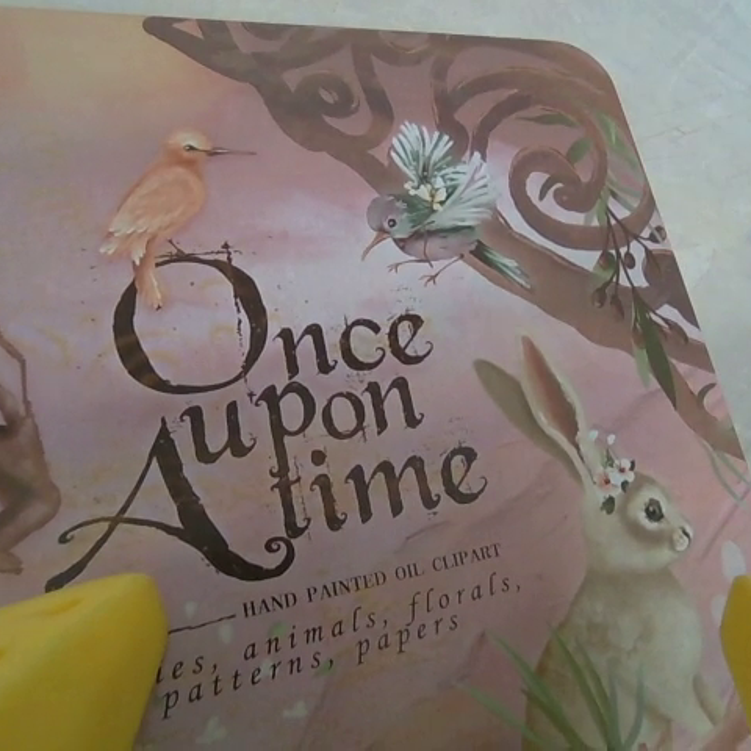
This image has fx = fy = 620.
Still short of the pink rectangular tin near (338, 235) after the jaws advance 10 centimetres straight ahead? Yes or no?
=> no
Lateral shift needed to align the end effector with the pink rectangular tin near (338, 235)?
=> 2.0 centimetres left
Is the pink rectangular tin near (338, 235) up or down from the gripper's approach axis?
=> up
